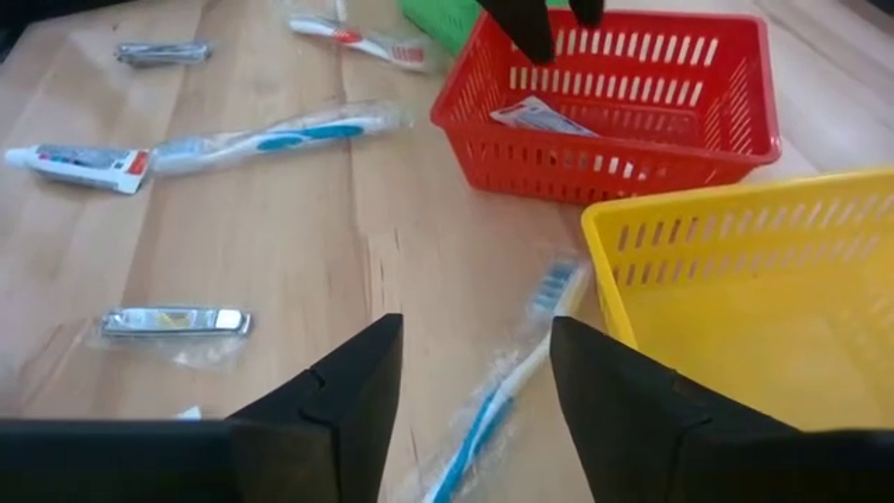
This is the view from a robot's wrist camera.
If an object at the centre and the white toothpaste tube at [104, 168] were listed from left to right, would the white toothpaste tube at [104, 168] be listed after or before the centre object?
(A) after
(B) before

(B)

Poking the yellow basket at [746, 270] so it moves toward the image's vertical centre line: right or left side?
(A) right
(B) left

(A)

